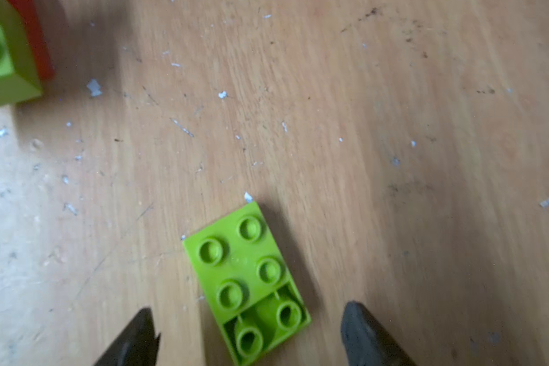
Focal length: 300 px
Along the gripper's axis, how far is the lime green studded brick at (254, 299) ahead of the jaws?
The forward distance from the fingertips along the gripper's pointing direction to the lime green studded brick at (254, 299) is 14 millimetres.
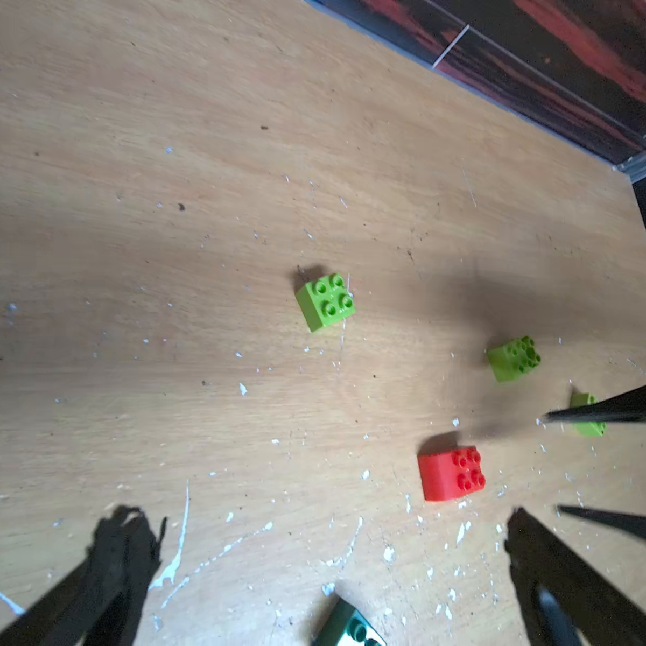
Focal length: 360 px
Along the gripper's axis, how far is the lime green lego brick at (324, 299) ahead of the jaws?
The forward distance from the fingertips along the gripper's pointing direction to the lime green lego brick at (324, 299) is 181 millimetres.
